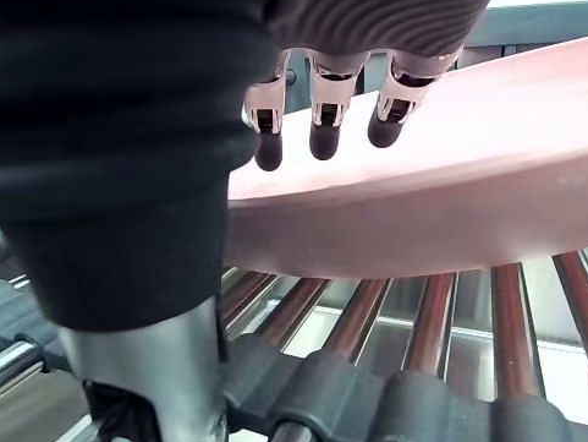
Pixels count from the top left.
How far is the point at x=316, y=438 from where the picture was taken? Approximately 7.1 cm.
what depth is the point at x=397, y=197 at Approximately 7.8 cm.
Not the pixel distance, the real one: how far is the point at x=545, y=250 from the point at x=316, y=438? Just about 6.9 cm.
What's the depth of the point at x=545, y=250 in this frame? The depth is 9.0 cm.
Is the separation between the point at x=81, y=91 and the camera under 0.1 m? Yep.
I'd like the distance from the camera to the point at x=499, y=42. Around 33.2 cm.
